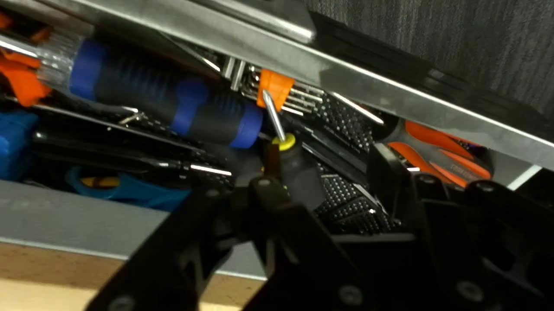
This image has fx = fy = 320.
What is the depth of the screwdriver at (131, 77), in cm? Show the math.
Real span ≈ 3.0 cm
Edge pixels: (121, 105), (139, 57)
Apparent span = √((139 - 121)² + (105 - 57)²) = 51 px
Distance = focal length · real span / apparent span = 320 · 3.0 / 51 = 18.8 cm
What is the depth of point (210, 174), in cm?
24.0
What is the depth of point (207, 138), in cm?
20.2
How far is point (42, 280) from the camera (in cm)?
16.2
